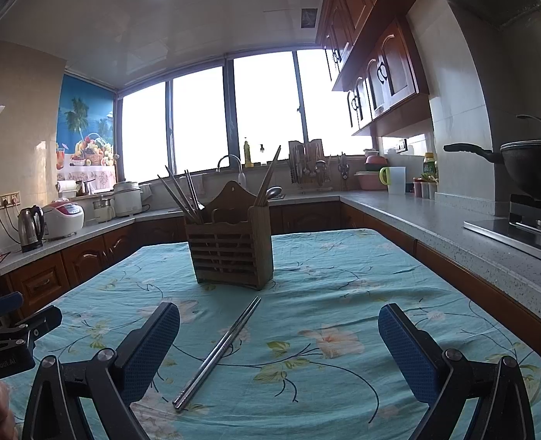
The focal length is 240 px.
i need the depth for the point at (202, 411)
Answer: 0.5 ft.
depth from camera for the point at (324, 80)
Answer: 6.4 ft.
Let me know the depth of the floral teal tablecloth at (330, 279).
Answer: 1.3 ft.
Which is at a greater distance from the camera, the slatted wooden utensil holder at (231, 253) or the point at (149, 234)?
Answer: The point at (149, 234).
